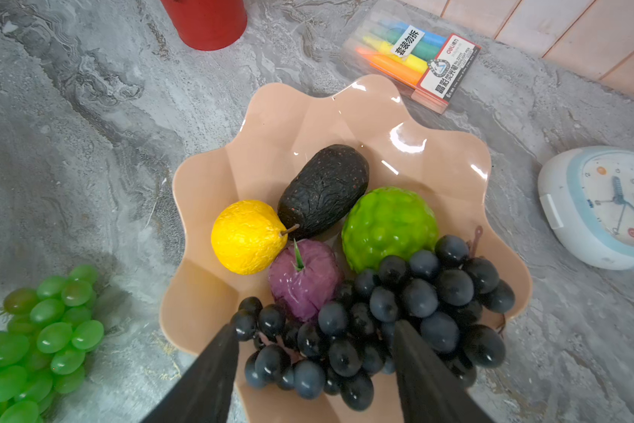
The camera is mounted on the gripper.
**Question:** Suppose a toss meant for the white clock hit the yellow ball near (246, 239) instead. Did it go wide to the right or left of the target, as seen by the camera?
1. left
2. right
**Answer:** 1.

**Question:** Which direction, right or left as seen in the image, should the bumpy lime-green ball near (390, 225) be nudged to get it closer to the white clock?
1. right
2. left
**Answer:** 1.

**Question:** If this camera image were flipped horizontally once, which side of the bumpy lime-green ball near (390, 225) would the yellow ball near (246, 239) be on: left or right?
1. right
2. left
**Answer:** 1.

